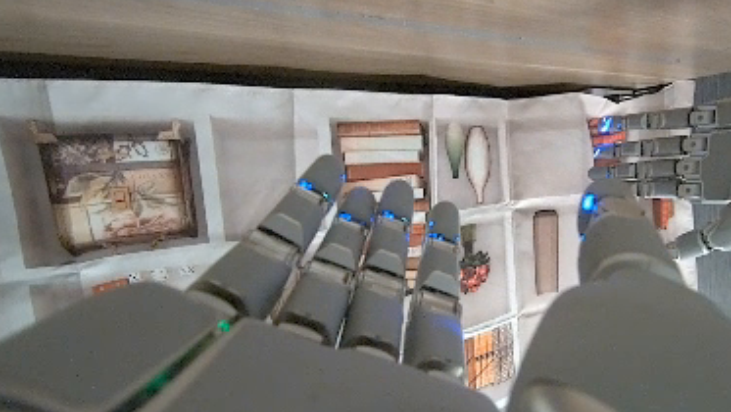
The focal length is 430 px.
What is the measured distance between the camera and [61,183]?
1.750ft

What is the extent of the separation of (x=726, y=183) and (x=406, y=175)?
42.2cm

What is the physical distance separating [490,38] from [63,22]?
40.0 cm

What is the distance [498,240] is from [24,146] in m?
0.648

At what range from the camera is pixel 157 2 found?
0.395m

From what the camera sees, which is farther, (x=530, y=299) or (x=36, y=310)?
(x=530, y=299)

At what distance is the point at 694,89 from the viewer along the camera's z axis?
930 millimetres

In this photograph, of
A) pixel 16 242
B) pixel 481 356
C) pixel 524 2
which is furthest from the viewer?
pixel 481 356

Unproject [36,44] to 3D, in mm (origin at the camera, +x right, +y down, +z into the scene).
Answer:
(-307, -140, 505)

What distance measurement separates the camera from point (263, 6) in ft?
1.318

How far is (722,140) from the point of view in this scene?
0.373 meters

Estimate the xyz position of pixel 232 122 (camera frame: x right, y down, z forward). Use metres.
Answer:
(-0.157, -0.093, 0.593)

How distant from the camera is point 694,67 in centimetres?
66.0

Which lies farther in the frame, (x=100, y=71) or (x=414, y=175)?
(x=414, y=175)

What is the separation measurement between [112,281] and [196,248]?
0.090 metres

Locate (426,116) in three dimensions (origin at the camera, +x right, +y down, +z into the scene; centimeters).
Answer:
(9.8, -12.7, 68.1)

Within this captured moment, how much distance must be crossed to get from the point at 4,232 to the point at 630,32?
703mm

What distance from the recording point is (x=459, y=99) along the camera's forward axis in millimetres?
714

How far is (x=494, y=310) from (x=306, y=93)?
1.567ft

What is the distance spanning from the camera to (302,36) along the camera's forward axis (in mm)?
486

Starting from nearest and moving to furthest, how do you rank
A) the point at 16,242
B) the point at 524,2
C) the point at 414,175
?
the point at 524,2, the point at 16,242, the point at 414,175

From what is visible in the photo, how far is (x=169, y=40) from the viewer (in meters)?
0.496
